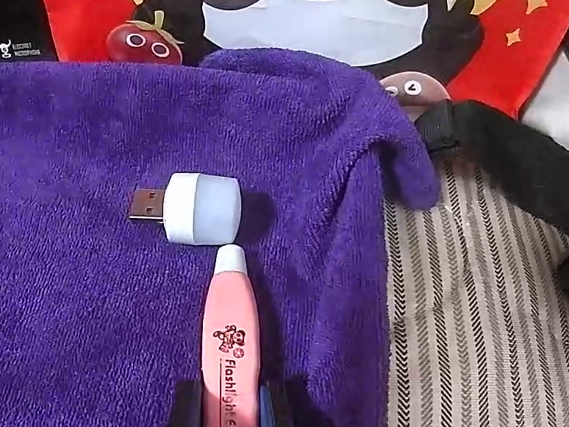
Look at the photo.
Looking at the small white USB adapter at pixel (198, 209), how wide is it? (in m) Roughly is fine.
Around 0.02 m, I'd say.
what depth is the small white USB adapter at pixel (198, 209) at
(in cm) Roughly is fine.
Around 14 cm.
